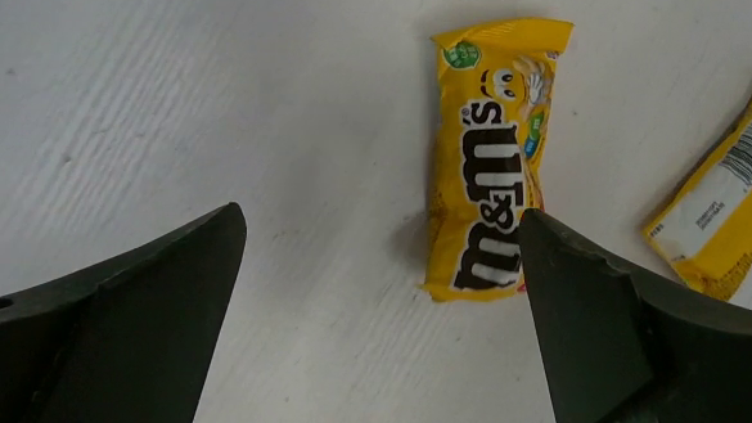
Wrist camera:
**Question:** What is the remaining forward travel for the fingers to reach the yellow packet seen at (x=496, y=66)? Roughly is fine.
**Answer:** Approximately 8 cm.

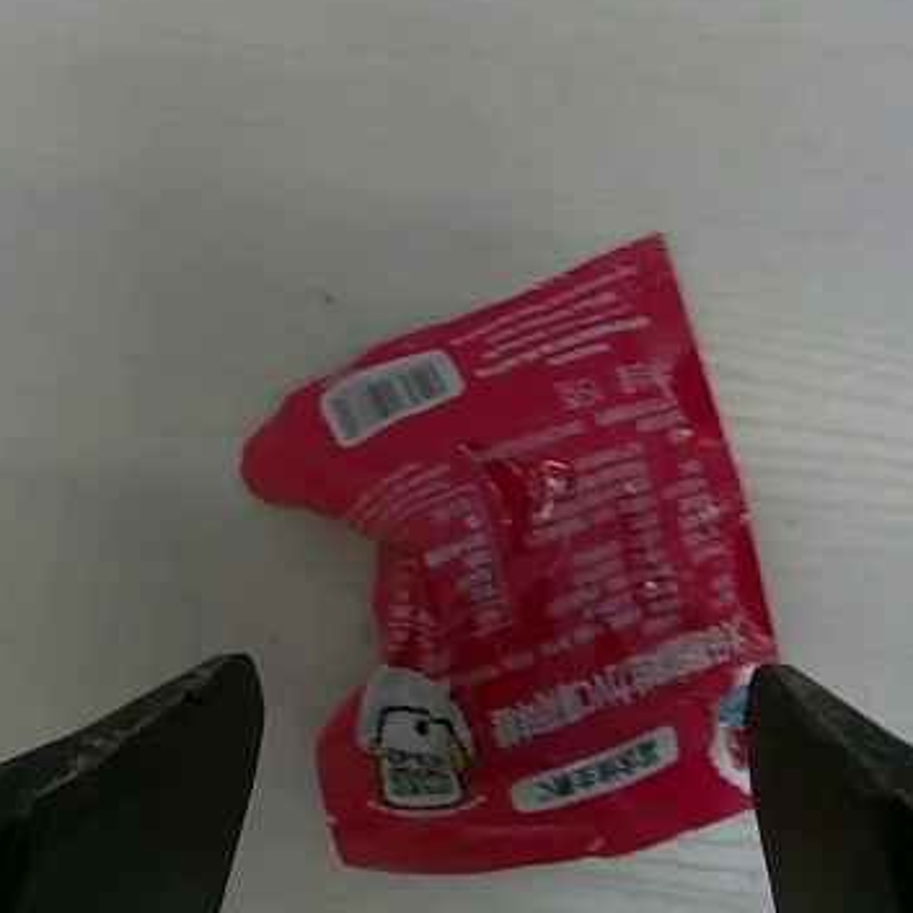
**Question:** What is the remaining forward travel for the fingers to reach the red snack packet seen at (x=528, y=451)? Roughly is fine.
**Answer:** Approximately 4 cm.

